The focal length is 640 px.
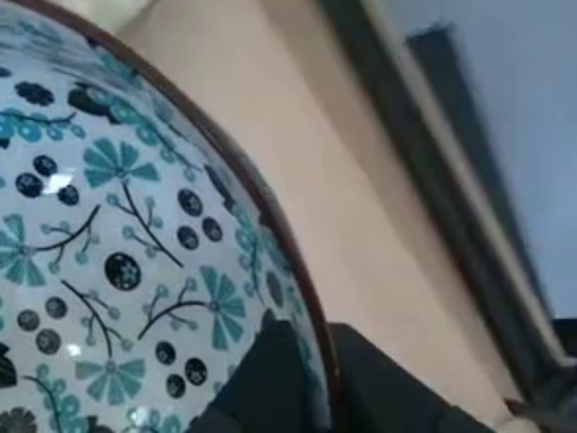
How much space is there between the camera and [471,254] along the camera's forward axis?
339 millimetres

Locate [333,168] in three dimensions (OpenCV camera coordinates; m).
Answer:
(0.022, -0.024, 0.329)

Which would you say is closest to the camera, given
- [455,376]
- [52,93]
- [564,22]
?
[52,93]

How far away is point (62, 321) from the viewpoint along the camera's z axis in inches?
5.87

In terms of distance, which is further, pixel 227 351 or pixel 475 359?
pixel 475 359

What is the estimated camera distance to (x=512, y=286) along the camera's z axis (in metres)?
0.35

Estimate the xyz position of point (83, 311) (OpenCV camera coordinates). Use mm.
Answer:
(-48, 22, 148)

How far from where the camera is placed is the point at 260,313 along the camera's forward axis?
124 mm

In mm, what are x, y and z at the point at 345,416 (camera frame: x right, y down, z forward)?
(7, 25, 81)

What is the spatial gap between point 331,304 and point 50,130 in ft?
0.63

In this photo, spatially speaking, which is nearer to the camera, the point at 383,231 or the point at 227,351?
the point at 227,351

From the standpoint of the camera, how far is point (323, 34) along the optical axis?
368 mm

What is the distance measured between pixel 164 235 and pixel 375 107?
24.4 cm

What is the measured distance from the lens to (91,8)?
1.119ft

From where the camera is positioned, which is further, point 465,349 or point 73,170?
point 465,349

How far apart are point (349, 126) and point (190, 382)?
23.0 centimetres

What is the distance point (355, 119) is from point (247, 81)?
0.06 metres

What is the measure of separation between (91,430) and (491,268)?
25.0 cm

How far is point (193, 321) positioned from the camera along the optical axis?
139 mm

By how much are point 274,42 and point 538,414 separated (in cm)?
23.0

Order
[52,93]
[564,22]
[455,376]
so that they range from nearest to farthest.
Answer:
[52,93], [455,376], [564,22]

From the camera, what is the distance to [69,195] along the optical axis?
14.1 cm

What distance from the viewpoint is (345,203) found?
0.32m
